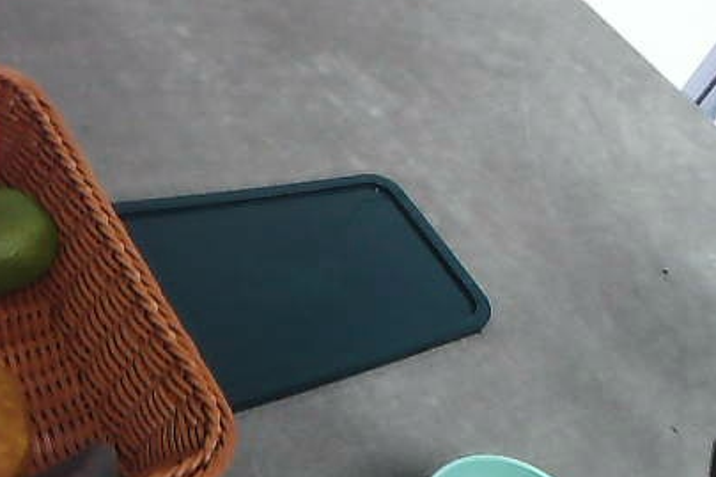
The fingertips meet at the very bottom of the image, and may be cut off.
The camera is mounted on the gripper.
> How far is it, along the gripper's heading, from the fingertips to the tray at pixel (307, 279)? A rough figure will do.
Close to 0.40 metres.
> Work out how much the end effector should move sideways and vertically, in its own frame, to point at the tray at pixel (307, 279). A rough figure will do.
Move 0.08 metres left and 0.13 metres down.
